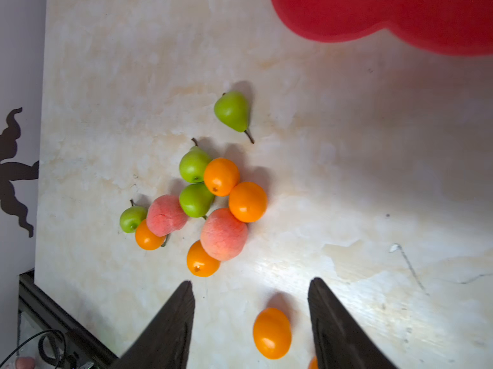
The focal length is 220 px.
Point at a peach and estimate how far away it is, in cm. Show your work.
Pixel: (224, 234)
Edges: (206, 220), (241, 251)
Apparent size = sqrt((241 - 206)^2 + (251 - 220)^2) = 47 px
Physical size: about 3.8 cm
Distance = focal length * physical size / apparent size = 220 * 3.8 / 47 = 17.8 cm
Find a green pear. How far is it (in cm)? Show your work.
Pixel: (196, 159)
Edges: (187, 181), (200, 148)
Apparent size = sqrt((200 - 187)^2 + (181 - 148)^2) = 35 px
Physical size: about 3.2 cm
Distance = focal length * physical size / apparent size = 220 * 3.2 / 35 = 20.1 cm
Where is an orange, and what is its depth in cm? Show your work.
Pixel: (271, 327)
Edges: (253, 333), (291, 333)
Apparent size = 291 - 253 = 38 px
Physical size: about 3.1 cm
Distance = focal length * physical size / apparent size = 220 * 3.1 / 38 = 17.9 cm
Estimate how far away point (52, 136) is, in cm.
38.7
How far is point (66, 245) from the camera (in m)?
0.366
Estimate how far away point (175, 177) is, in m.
0.248
